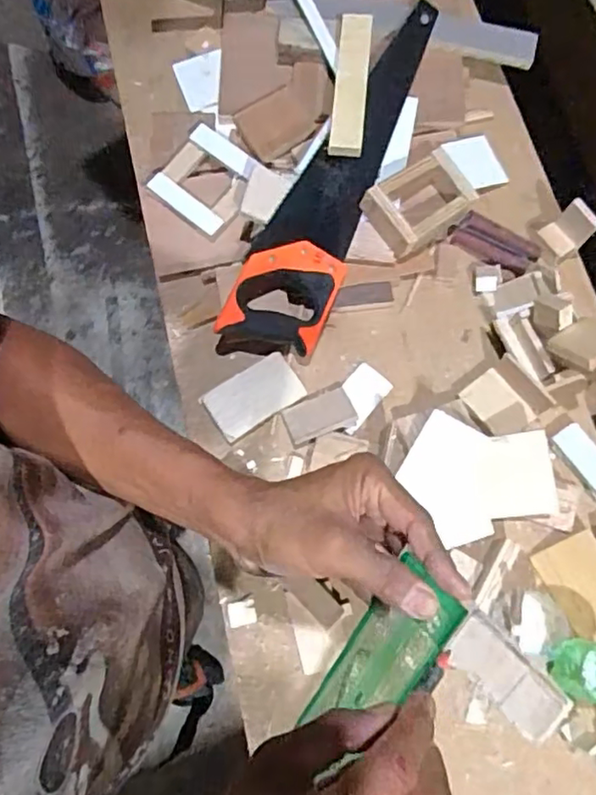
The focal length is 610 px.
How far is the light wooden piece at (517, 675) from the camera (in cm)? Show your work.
Edges: (458, 630), (558, 727)
Real size ~ 6.7 cm
Size in the image = sqrt((558 - 458)**2 + (727 - 630)**2) = 139 px
Depth = focal length * real size / size in the image = 610 * 6.7 / 139 = 29.4 cm
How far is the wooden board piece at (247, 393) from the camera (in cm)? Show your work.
Edges: (213, 421), (293, 370)
Real size ~ 11.2 cm
Size in the image = sqrt((293 - 213)**2 + (421 - 370)**2) = 95 px
Depth = focal length * real size / size in the image = 610 * 11.2 / 95 = 71.9 cm
